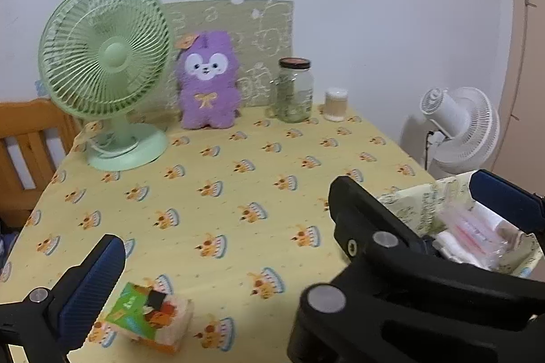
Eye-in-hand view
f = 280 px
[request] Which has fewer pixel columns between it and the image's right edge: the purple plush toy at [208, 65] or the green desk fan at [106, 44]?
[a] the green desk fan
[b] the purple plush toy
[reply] [b] the purple plush toy
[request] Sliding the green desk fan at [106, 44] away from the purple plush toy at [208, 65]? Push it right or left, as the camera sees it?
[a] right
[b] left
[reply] [b] left
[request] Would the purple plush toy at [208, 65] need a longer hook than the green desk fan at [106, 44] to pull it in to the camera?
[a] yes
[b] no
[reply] [a] yes
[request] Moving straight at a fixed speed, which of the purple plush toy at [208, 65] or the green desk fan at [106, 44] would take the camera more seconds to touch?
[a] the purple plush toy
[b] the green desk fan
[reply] [a] the purple plush toy
